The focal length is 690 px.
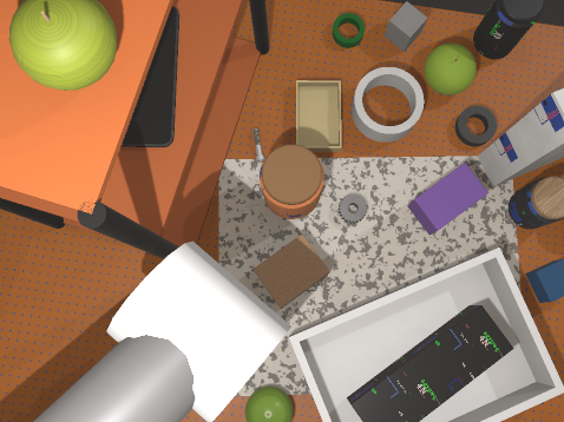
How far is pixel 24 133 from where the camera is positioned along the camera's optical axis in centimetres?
50.7

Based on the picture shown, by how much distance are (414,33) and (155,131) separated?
1.410 ft

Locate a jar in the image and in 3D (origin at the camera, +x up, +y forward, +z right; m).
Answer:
(292, 180), at (0.038, 0.860, 0.013)

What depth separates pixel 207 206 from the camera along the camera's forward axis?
3.210 ft

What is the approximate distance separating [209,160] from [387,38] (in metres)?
0.322

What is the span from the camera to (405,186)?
3.237 feet

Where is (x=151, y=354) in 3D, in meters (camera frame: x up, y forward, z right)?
(-0.112, 0.549, -0.102)

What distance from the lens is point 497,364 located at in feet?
3.103

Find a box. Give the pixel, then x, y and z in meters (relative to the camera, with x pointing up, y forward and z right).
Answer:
(430, 374), at (-0.209, 0.879, 0.189)

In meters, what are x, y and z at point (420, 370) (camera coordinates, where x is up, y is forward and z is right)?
(-0.204, 0.880, 0.177)

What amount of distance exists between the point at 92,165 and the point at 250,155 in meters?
0.506

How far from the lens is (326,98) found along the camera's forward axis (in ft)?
3.298

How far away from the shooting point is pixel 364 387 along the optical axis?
925mm

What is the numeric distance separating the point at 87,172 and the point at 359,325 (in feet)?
1.803

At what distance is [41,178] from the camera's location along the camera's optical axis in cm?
50.2

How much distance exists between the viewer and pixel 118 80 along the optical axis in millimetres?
512
